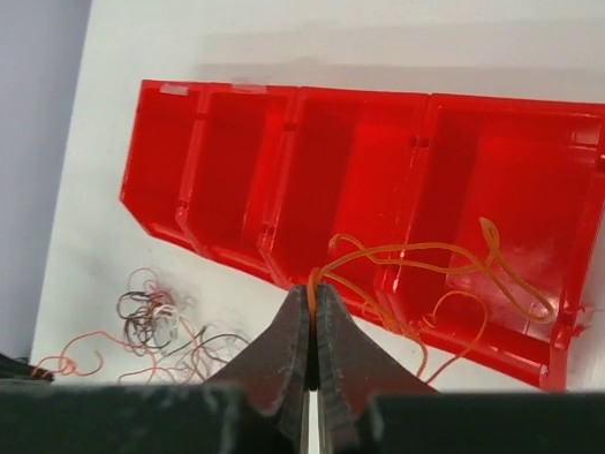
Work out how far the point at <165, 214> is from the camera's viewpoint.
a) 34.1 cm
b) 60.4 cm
b)
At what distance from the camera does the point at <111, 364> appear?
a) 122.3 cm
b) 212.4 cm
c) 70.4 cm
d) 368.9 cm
c)
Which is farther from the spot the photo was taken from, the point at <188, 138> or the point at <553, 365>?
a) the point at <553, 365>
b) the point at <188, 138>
b)
